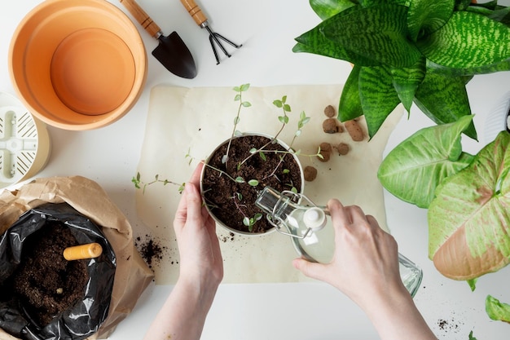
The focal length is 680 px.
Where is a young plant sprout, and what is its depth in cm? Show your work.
Position in the image: (259, 152)
Edge pixels: (143, 192), (309, 118)
Apparent span = sqrt((309 - 143)^2 + (192 - 118)^2) = 182 px
Physical span: about 27.5 cm
Distance from the camera = focal length * physical span / apparent span = 680 * 27.5 / 182 = 102.7 cm
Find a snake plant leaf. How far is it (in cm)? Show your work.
Position in the image: (374, 33)
Edge pixels: (323, 21), (419, 50)
Apparent span = sqrt((419 - 323)^2 + (50 - 21)^2) = 100 px
Physical span: about 12.1 cm
Distance from the camera = focal length * physical span / apparent span = 680 * 12.1 / 100 = 82.3 cm
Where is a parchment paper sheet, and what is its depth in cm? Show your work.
Position in the image: (213, 128)
Edge pixels: (139, 172), (381, 157)
Apparent span = sqrt((381 - 139)^2 + (172 - 157)^2) = 242 px
Physical span: about 41.1 cm
Distance from the camera = focal length * physical span / apparent span = 680 * 41.1 / 242 = 115.5 cm
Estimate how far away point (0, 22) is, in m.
1.159
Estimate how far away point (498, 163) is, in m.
0.885
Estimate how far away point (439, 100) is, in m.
0.929
